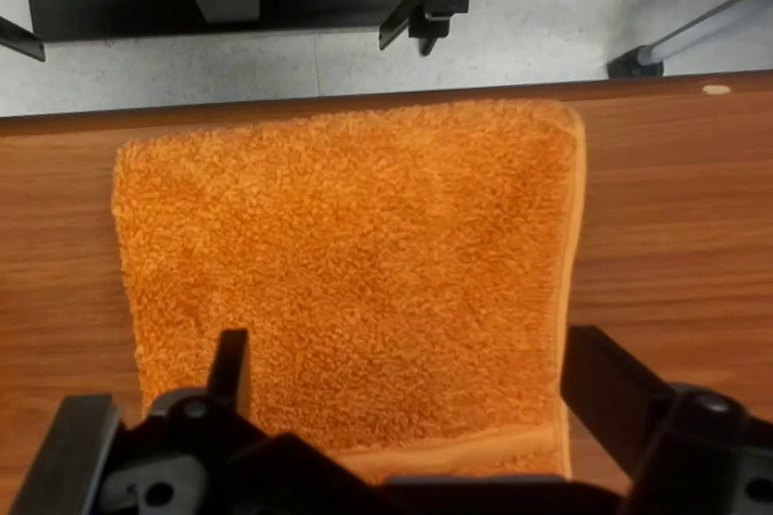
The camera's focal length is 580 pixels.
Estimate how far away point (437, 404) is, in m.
0.27
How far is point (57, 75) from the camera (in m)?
1.02
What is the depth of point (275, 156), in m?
0.23
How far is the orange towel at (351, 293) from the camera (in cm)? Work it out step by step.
Physical span ≈ 18.7 cm
Endpoints: (131, 302), (568, 285)
Apparent span = √((568 - 131)² + (302 - 285)²) = 437 px
Distance = focal length × physical span / apparent span = 580 × 18.7 / 437 = 24.8 cm
